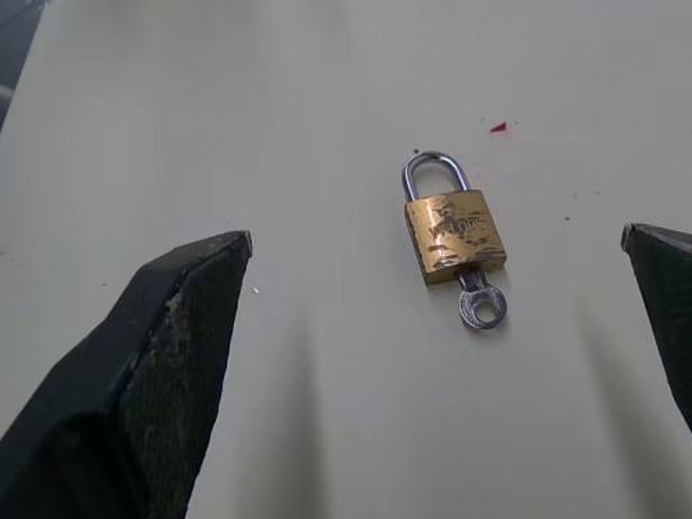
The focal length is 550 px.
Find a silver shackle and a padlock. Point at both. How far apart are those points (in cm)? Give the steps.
Silver shackle: at (428, 157), depth ~ 17.7 cm
Padlock: at (456, 240), depth ~ 15.2 cm
Offset in the image plane ~ 2.6 cm
Depth offset = 17.7 - 15.2 = 2.5 cm
Distance = sqrt(offset in the image plane**2 + depth offset**2) = sqrt(2.6**2 + 2.5**2) = 3.6 cm
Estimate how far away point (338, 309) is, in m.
0.150
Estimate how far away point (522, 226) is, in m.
0.169
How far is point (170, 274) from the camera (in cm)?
7.4
